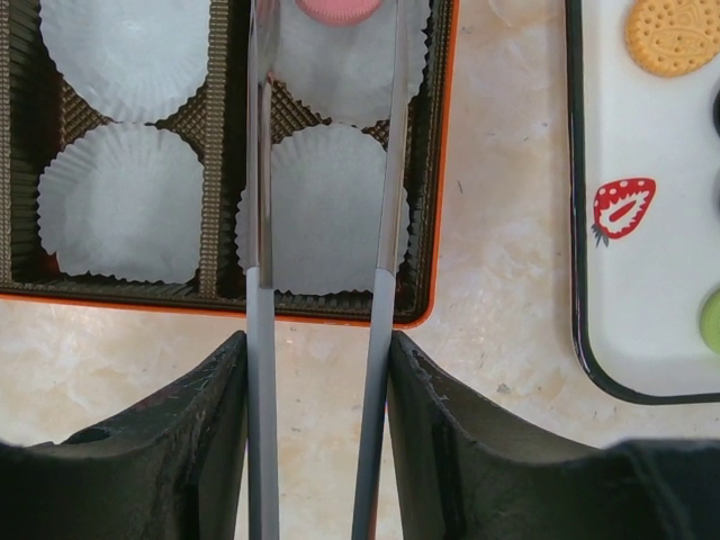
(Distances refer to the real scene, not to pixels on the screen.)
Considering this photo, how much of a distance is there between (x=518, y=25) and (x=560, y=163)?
77mm

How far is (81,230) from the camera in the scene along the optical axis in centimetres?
25.7

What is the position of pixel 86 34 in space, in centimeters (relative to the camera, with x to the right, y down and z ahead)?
(-15.0, -12.9, 25.6)

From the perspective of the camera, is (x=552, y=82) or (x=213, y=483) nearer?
(x=213, y=483)

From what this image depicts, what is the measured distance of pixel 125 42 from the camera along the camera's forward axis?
0.26 meters

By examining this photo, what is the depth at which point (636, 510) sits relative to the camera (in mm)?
34

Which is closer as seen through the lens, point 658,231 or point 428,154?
point 428,154

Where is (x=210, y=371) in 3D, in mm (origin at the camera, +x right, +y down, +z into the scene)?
(-33, 22, 104)

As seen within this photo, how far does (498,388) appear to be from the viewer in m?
0.29

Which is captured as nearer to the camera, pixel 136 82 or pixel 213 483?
pixel 213 483

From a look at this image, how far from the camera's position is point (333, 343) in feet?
0.93

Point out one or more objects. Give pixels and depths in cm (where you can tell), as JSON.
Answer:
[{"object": "pink cookie", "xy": [339, 10]}, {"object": "orange box", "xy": [435, 169], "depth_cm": 22.3}]

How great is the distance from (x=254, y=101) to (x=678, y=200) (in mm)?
234

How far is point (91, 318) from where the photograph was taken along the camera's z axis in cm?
28.0

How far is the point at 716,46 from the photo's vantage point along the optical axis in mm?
253

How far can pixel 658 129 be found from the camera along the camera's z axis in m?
0.27

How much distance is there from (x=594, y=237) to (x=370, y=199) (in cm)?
12.5

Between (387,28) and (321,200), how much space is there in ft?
0.32
